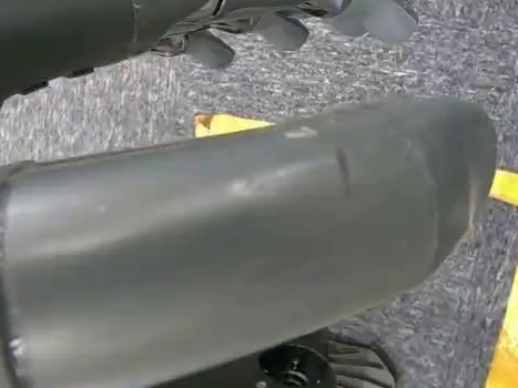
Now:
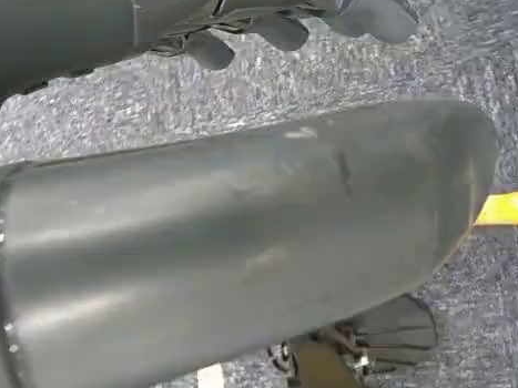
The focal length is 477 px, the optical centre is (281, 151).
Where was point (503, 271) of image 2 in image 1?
[485, 241]
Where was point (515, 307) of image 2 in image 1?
[482, 275]
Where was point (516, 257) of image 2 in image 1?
[503, 234]
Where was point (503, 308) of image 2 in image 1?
[471, 272]
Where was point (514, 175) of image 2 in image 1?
out of view
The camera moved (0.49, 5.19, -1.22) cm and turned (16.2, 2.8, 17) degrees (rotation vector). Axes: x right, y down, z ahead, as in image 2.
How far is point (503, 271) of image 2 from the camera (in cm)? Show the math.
In image 1: (485, 241)
Lens distortion: small
Corrected for the turn = (485, 241) rotated by (-16.2, -2.8, -17) degrees = (512, 320)
Disparity in y = 320 − 271 = 49 px
Pixels from centre = 320 − 151 = 169 px
Depth = (focal length × move down − pixels from centre × move ahead) ÷ disparity = (477 × 5.19 − 169 × (-1.22)) ÷ 49 = (2475.63 − (-206.18)) ÷ 49 = 2681.81 ÷ 49 = 54.7 cm
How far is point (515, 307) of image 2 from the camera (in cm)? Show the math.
In image 1: (482, 275)
Lens distortion: small
Corrected for the turn = (482, 275) rotated by (-16.2, -2.8, -17) degrees = (524, 358)
Disparity in y = 358 − 307 = 51 px
Pixels from centre = 358 − 151 = 207 px
Depth = (focal length × move down − pixels from centre × move ahead) ÷ disparity = (477 × 5.19 − 207 × (-1.22)) ÷ 51 = (2475.63 − (-252.54)) ÷ 51 = 2728.17 ÷ 51 = 53.5 cm
